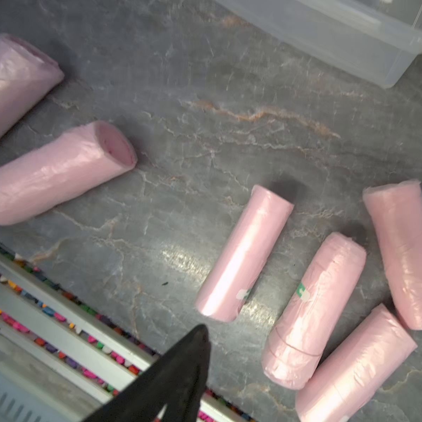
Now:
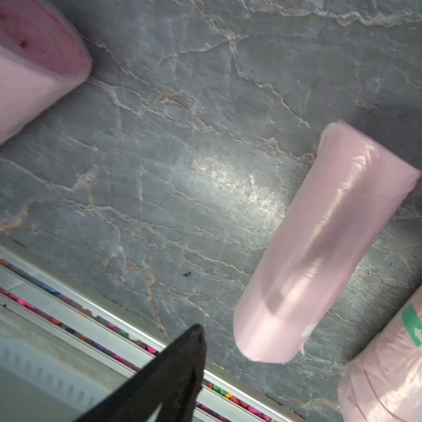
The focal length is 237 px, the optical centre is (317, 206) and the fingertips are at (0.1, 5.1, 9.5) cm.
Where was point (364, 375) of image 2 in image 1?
[275, 330]
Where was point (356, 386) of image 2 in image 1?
[270, 340]
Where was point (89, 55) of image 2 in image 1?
[136, 157]
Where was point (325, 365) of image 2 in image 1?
[256, 349]
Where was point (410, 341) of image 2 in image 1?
[297, 296]
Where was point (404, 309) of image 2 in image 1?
[298, 286]
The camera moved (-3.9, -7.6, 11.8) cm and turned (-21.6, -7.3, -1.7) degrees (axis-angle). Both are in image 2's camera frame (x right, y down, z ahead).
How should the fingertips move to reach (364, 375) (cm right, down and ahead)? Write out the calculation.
In image 1: (275, 330)
Lens distortion: small
With the camera's turn undone = (275, 330) rotated by (21.6, 7.3, 1.7) degrees = (307, 229)
Parallax in y = 229 - 375 = -146 px
Pixels from centre = 229 - 206 = 23 px
Depth = (focal length × move down - pixels from centre × move ahead) / parallax = (237 × (-7.6) - 23 × 11.8) / (-146) = (-1801.2 - 271.4) / (-146) = -2072.6 / (-146) = 14.2 cm
Right of the camera ≈ 2.8 cm
Down from the camera ≈ 9.5 cm
Offset = (right, down, depth) - fingertips = (2.8, 9.5, 14.2) - (0.1, 5.1, 9.5) = (2.7, 4.4, 4.7) cm
Between the fingers? no
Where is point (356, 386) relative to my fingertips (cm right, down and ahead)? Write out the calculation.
In image 1: (270, 340)
Lens distortion: small
With the camera's turn undone = (270, 340) rotated by (21.6, 7.3, 1.7) degrees = (303, 237)
Parallax in y = 237 - 386 = -149 px
Pixels from centre = 237 - 206 = 31 px
Depth = (focal length × move down - pixels from centre × move ahead) / parallax = (237 × (-7.6) - 31 × 11.8) / (-149) = (-1801.2 - 365.8) / (-149) = -2167 / (-149) = 14.5 cm
Right of the camera ≈ 2.4 cm
Down from the camera ≈ 10.3 cm
Offset = (right, down, depth) - fingertips = (2.4, 10.3, 14.5) - (0.1, 5.1, 9.5) = (2.3, 5.2, 5.0) cm
Between the fingers? no
